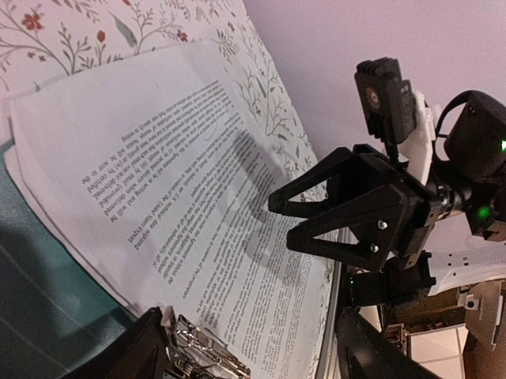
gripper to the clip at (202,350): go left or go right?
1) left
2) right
1)
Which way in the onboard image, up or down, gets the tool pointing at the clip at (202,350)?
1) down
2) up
1)
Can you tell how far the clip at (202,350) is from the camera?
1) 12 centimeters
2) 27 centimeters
1)
